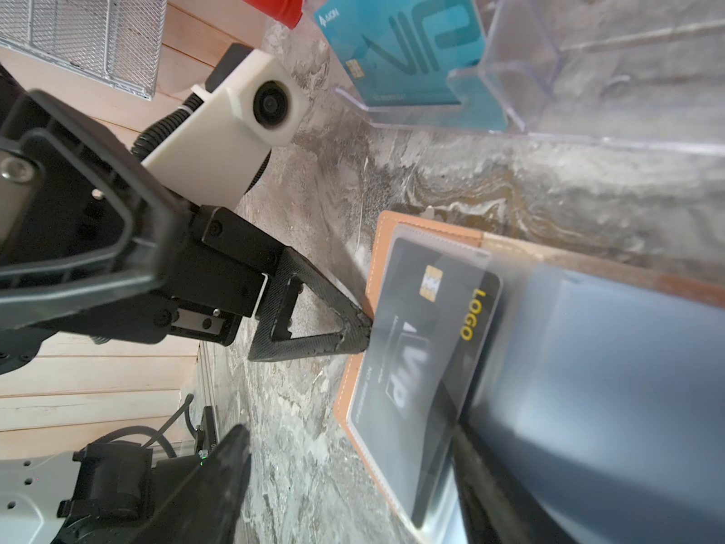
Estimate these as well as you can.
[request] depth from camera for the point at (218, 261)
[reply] Approximately 15.4 centimeters.
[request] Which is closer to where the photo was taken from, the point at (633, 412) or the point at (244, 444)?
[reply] The point at (633, 412).
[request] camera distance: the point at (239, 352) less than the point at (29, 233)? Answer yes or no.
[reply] No.
